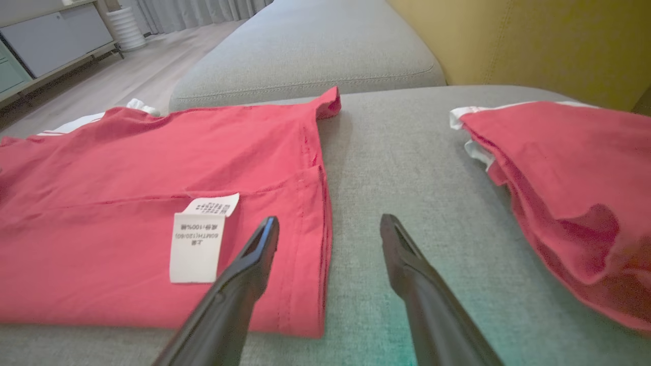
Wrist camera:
Q: Along the viewing direction, how far away is the spot at pixel <541, 174>? No need to be exact.
A: 11 cm.
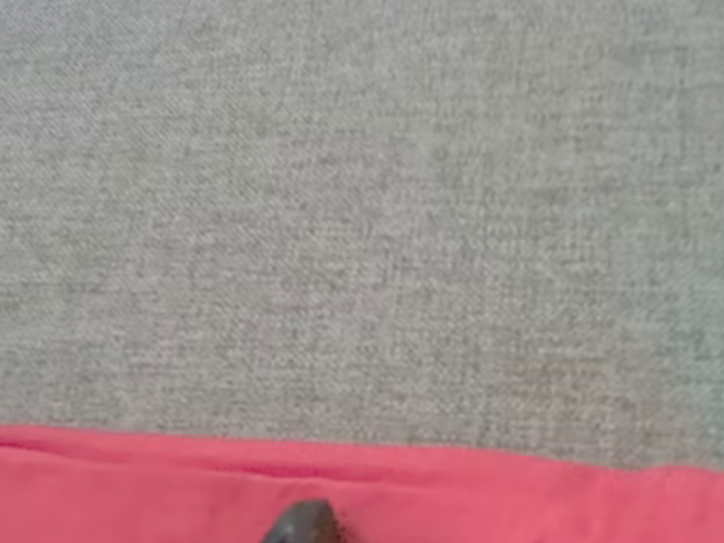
Q: Along the viewing direction, how far away is the spot at pixel <246, 424>? No need to be exact.
A: 12 cm.
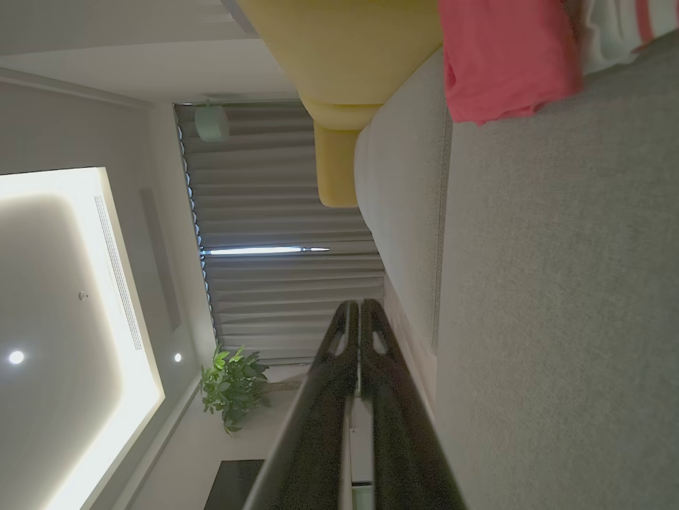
Q: Along the viewing direction, how far away is the spot at pixel <651, 122>? No need to be exact.
A: 12 cm.
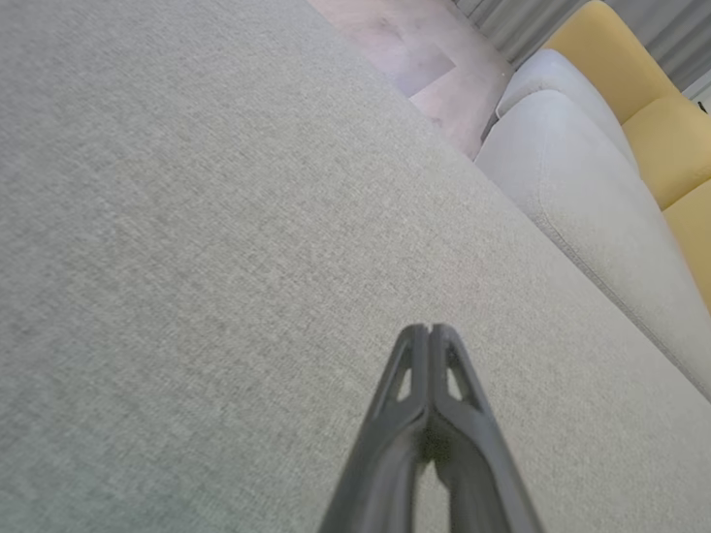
Q: Along the viewing direction, how far away is the spot at pixel <653, 207>? No need to be exact.
A: 115 cm.
